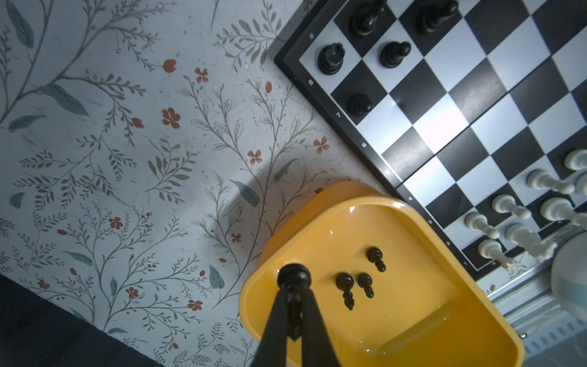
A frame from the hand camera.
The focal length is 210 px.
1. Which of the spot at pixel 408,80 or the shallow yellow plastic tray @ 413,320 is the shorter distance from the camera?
Looks like the spot at pixel 408,80.
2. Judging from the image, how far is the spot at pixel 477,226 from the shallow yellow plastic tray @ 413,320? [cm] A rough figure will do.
Best guess: 14 cm.
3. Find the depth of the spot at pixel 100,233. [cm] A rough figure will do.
22 cm or so.
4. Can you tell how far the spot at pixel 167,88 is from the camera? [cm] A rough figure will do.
That's 17 cm.
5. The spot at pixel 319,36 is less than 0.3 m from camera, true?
Yes
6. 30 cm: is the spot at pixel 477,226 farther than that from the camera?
No
